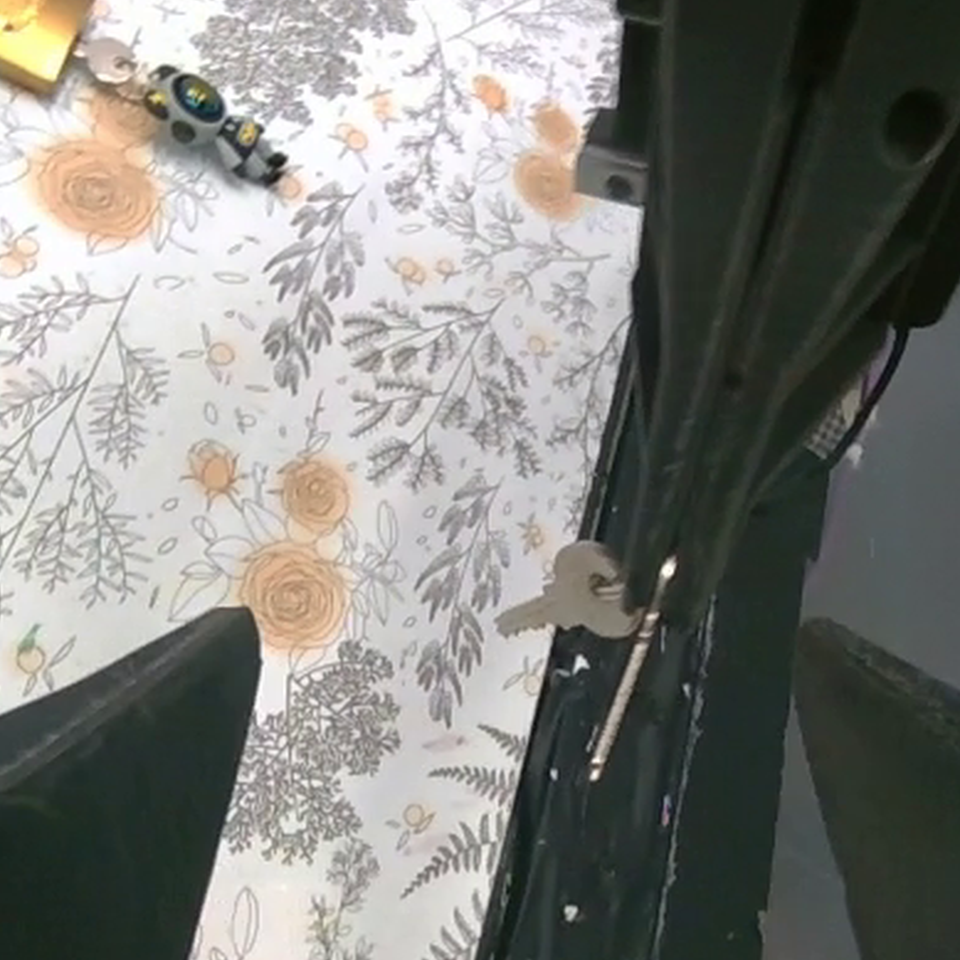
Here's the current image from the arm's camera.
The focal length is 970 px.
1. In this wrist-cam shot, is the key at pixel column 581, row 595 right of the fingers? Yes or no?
yes
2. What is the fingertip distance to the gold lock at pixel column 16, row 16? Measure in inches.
13.5 in
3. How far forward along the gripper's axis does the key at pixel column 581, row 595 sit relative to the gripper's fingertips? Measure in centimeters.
2.0 cm
